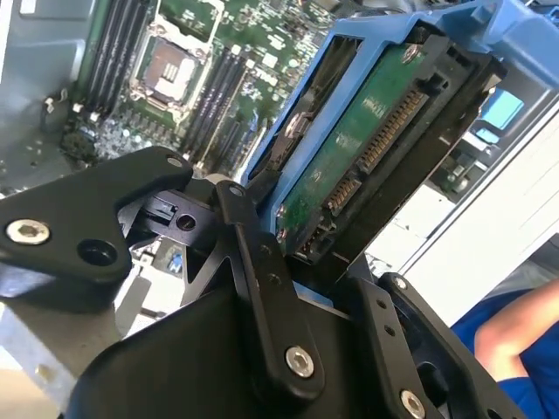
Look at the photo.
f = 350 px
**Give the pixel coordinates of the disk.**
(366, 149)

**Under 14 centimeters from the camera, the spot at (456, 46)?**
Yes.

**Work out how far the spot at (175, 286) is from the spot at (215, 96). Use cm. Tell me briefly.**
Approximately 33.1 centimeters.

